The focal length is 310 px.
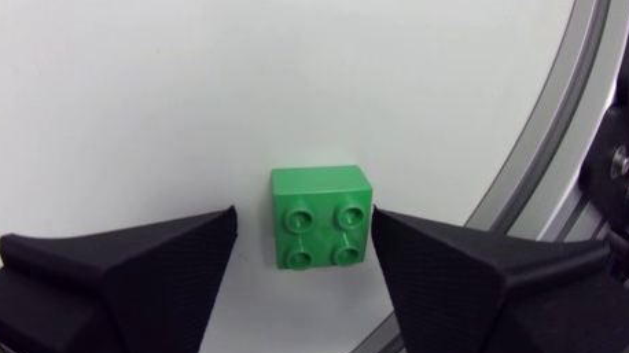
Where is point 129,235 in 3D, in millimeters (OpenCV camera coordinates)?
(-41, 14, 60)

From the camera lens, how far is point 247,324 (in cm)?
14.8

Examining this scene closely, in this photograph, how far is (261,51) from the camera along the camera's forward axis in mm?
94

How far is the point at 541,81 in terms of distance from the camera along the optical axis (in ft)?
0.371

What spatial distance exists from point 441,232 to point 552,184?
6.9cm

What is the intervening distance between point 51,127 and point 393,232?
0.437ft

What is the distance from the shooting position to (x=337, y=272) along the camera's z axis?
0.454ft

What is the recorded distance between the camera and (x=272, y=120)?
104mm

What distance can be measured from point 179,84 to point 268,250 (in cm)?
7.5

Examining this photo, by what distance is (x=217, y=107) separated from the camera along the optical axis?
0.099 metres

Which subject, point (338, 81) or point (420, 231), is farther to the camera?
point (338, 81)

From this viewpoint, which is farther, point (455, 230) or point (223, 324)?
point (223, 324)

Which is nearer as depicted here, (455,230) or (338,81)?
(455,230)

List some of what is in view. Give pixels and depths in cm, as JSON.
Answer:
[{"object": "green four-stud brick", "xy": [322, 216], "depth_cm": 9.9}]

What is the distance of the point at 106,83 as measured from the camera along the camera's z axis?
8.9 centimetres

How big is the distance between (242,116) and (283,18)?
3.5 cm

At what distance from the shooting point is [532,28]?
0.101 meters

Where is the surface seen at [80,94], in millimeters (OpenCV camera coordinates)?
(-87, -28, 89)
